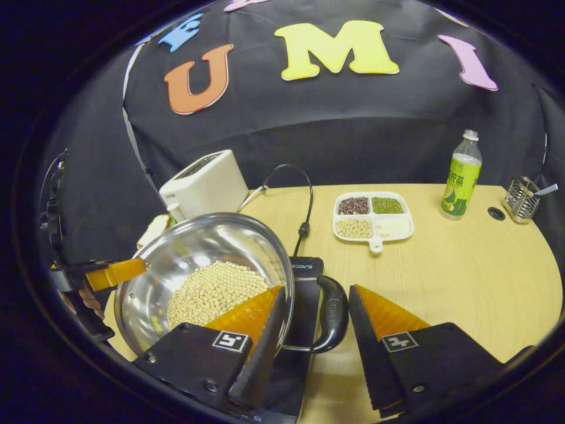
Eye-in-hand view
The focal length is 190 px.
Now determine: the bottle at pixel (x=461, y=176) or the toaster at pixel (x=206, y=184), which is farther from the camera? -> It would be the toaster.
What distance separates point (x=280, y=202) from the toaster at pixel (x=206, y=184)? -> That's roughly 0.208 m.
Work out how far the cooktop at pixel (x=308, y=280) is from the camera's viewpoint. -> 0.220 m, roughly.
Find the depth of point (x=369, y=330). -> Estimated at 0.074 m.
